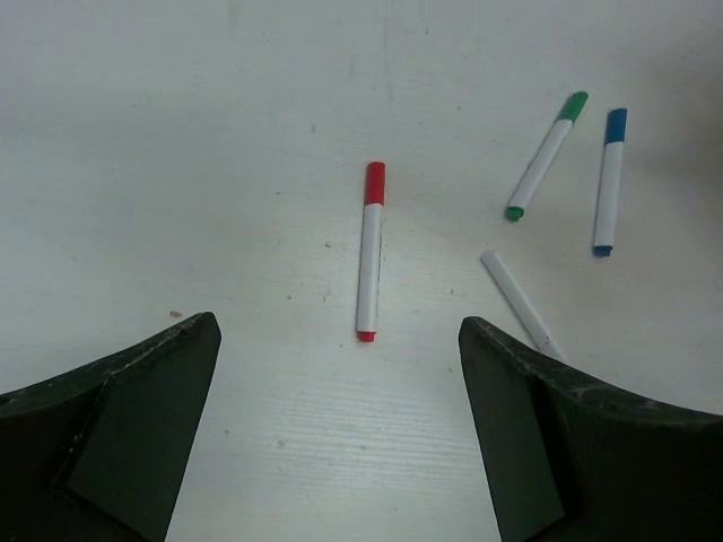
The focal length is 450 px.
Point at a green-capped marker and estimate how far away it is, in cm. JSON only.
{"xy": [523, 194], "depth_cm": 33.5}
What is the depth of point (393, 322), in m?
0.305
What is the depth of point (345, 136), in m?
0.310
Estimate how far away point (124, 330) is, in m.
0.268
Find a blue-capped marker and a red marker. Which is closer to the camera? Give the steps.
Blue-capped marker: pixel (618, 115), depth ≈ 35.6 cm
Red marker: pixel (367, 304), depth ≈ 29.9 cm
Comparison: 29.9 < 35.6
Closer: red marker
